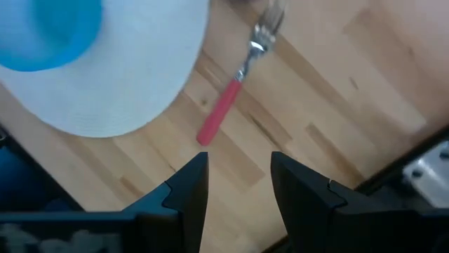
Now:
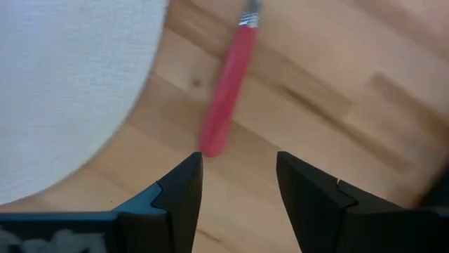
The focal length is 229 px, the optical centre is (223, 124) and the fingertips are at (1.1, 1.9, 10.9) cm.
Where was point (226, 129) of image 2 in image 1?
[215, 132]
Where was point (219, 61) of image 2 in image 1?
[219, 94]
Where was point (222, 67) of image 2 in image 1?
[220, 98]
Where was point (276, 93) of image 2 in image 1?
[247, 119]
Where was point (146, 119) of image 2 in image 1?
[173, 114]
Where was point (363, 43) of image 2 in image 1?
[306, 104]
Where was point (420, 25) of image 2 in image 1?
[345, 102]
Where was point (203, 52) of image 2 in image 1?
[212, 87]
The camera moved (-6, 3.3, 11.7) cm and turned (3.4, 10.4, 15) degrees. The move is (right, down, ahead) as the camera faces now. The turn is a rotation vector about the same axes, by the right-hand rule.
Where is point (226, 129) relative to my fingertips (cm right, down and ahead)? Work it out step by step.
Match in image 1: (215, 132)
Lens distortion: small
Without the rotation = (215, 132) rotated by (-3.4, -10.4, -15) degrees = (177, 153)
Parallax in x = 177 - 226 = -49 px
Pixels from centre = 177 - 223 = -46 px
Depth = (focal length × move right - pixels from centre × move ahead) / parallax = (229 × (-6) - (-46) × 11.7) / (-49) = (-1374 - (-538.2)) / (-49) = -835.8 / (-49) = 17.1 cm
Right of the camera = (x - centre x) × depth / focal length = (226 - 223) × 17.1 / 229 = 0.2 cm
Down from the camera = (y - centre y) × depth / focal length = (129 - 124) × 17.1 / 229 = 0.4 cm
From the fingertips = (right, down, depth) - fingertips = (0.2, 0.4, 17.1) - (1.1, 1.9, 10.9) = (-0.9, -1.5, 6.2) cm
Between the fingers? no
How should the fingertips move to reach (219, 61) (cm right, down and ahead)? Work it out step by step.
Match in image 1: (219, 94)
Lens distortion: small
Without the rotation = (219, 94) rotated by (-3.4, -10.4, -15) degrees = (171, 115)
Parallax in y = 115 - 61 = 54 px
Pixels from centre = 115 - 124 = -9 px
Depth = (focal length × move down - pixels from centre × move ahead) / parallax = (229 × 3.3 - (-9) × 11.7) / 54 = (755.7 - (-105.3)) / 54 = 861 / 54 = 15.9 cm
Right of the camera = (x - centre x) × depth / focal length = (219 - 223) × 15.9 / 229 = -0.3 cm
Down from the camera = (y - centre y) × depth / focal length = (61 - 124) × 15.9 / 229 = -4.4 cm
From the fingertips = (right, down, depth) - fingertips = (-0.3, -4.4, 15.9) - (1.1, 1.9, 10.9) = (-1.4, -6.3, 5.0) cm
Between the fingers? no
